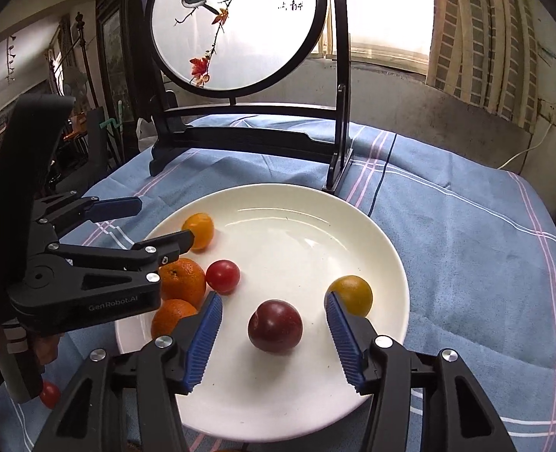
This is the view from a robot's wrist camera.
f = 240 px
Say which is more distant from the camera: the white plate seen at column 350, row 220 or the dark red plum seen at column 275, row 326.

white plate

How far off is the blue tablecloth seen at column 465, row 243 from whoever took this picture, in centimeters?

22.6

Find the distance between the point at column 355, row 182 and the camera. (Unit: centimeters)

33.4

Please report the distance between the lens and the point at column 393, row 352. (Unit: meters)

0.066

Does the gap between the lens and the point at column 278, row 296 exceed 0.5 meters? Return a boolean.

False

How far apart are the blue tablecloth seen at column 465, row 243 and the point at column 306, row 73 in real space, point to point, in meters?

0.933

